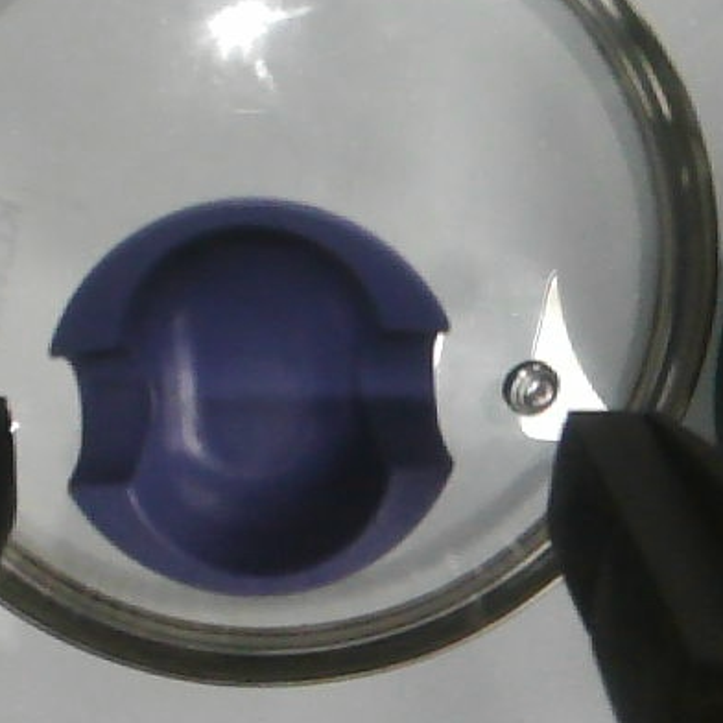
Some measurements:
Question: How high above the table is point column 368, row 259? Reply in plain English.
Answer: It's 2.3 inches up.

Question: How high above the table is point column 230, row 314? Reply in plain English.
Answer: It's 2.0 inches up.

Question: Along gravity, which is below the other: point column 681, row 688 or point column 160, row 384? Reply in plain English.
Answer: It's point column 160, row 384.

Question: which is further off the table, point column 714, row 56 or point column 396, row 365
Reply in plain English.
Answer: Point column 396, row 365 is higher.

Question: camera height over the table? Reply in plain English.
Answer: It's 6.9 inches up.

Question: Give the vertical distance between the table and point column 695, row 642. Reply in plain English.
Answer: It's 4.5 inches up.

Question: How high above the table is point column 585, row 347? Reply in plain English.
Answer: Its height is 0.0 inches.

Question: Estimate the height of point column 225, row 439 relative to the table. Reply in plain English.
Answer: Its height is 2.0 inches.

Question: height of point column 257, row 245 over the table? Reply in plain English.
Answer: Its height is 2.1 inches.

